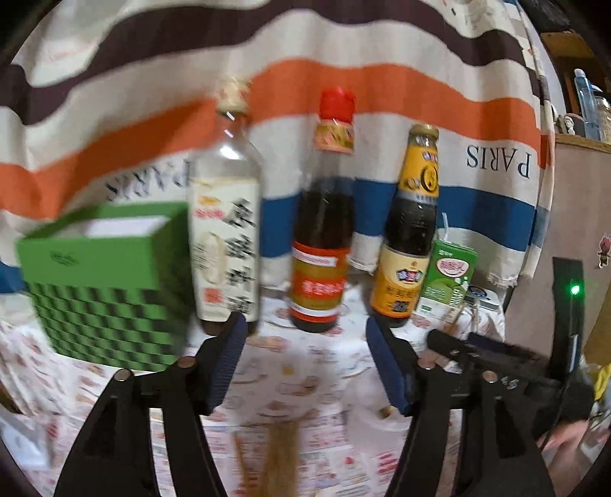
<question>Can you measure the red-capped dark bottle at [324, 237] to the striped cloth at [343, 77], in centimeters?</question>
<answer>18.5 cm</answer>
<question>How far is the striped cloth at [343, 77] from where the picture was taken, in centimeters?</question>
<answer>20.6 cm</answer>
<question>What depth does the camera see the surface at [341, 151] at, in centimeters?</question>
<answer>19.8 cm</answer>
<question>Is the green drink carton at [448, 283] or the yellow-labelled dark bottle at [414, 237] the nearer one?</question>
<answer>The yellow-labelled dark bottle</answer>
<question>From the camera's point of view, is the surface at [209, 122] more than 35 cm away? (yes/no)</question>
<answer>No</answer>
